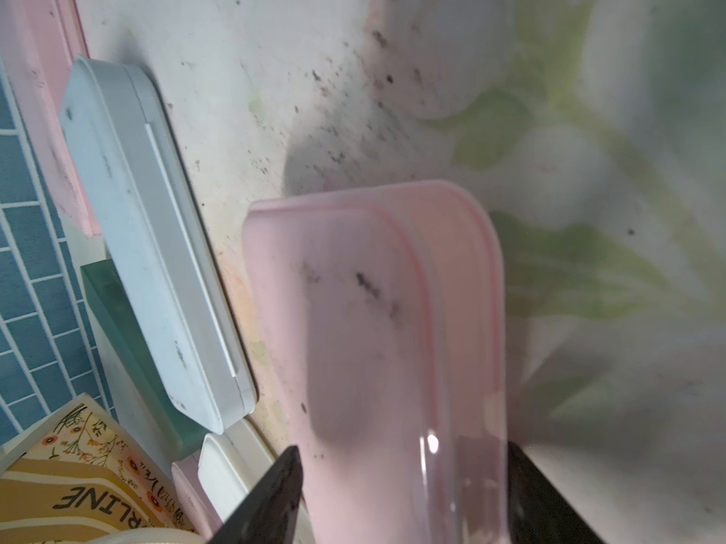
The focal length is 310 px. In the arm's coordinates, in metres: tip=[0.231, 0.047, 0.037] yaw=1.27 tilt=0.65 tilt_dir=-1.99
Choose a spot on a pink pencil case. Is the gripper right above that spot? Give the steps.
Pink pencil case: pixel (367, 306)
Where the gripper would land: (394, 455)
Gap right in the image ≈ -0.003 m
Gap up in the image ≈ 0.050 m
Image right, in the arm's axes = (cos(yaw), sin(yaw)) = (cos(1.27), sin(1.27)) = (0.296, 0.955)
Image up, in the arm's axes = (-sin(yaw), cos(yaw)) = (-0.955, 0.296)
Move = gap right × image right + gap up × image up = -0.003 × (0.296, 0.955) + 0.050 × (-0.955, 0.296) = (-0.049, 0.012) m
Target = tip + move = (0.231, 0.047) + (-0.049, 0.012) = (0.182, 0.059) m
Distance to move = √((-0.049)² + 0.012²) = 0.050 m
Lined up (within 0.02 m)? 0.050 ≥ 0.02, so no
